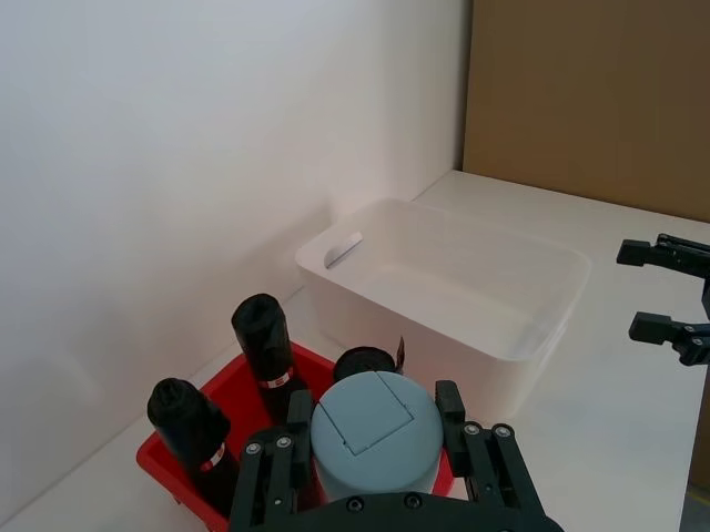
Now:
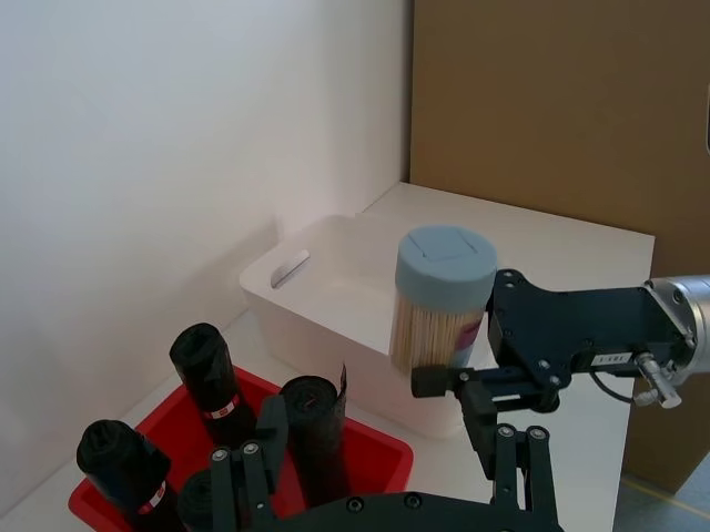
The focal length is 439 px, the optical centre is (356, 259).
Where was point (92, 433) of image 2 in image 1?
[161, 390]
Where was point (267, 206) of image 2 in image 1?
[324, 188]
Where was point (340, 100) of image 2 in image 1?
[398, 83]
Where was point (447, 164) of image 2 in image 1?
[505, 151]
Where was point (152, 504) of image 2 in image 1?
[212, 463]
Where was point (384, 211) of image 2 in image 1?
[438, 197]
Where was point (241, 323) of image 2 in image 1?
[294, 302]
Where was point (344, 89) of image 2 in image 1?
[402, 71]
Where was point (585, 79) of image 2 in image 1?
[662, 57]
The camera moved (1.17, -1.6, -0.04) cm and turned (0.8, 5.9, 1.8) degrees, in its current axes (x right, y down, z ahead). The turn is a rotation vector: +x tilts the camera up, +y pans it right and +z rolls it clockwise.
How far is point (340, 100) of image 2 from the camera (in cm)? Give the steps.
Match in image 1: (398, 83)
Lens distortion: small
Without the rotation = (398, 83) rotated by (-0.8, -5.9, -1.8) degrees = (347, 90)
Parallax in y = 90 - 100 = -10 px
Pixels from centre = 90 - 259 = -169 px
Depth = (focal length * move down - pixels from centre * move ahead) / parallax = (439 * (-1.6) - (-169) * (-0.04)) / (-10) = (-702.4 - 6.76) / (-10) = -709.16 / (-10) = 70.9 cm
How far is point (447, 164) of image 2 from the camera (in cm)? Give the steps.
Match in image 1: (505, 151)
Lens distortion: small
Without the rotation = (505, 151) rotated by (-0.8, -5.9, -1.8) degrees = (453, 157)
Parallax in y = 157 - 164 = -7 px, too small to triangulate
Depth by eye: about 89.8 cm
